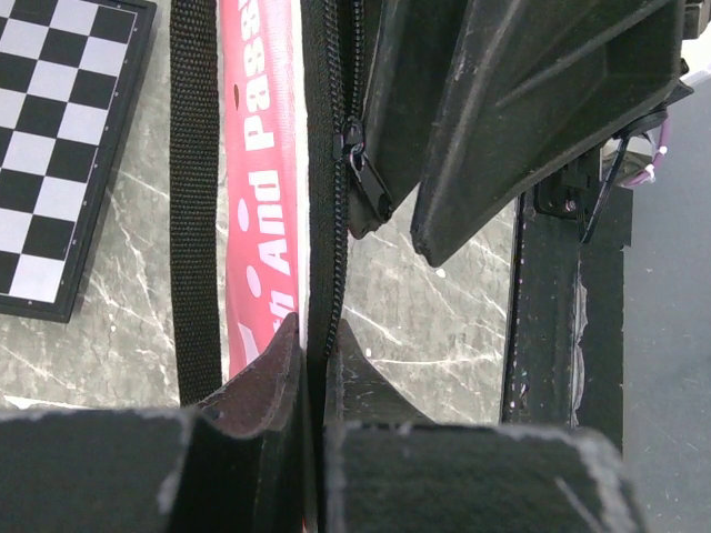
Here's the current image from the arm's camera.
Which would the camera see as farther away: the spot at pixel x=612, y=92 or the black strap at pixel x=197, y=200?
the black strap at pixel x=197, y=200

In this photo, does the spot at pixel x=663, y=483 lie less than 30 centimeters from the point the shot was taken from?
no

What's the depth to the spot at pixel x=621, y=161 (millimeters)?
498 millimeters

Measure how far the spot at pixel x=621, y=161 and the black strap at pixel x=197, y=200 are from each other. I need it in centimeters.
46.8 centimeters

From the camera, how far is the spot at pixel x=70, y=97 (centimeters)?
42.7 centimeters

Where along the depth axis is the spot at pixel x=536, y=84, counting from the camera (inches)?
4.2 inches

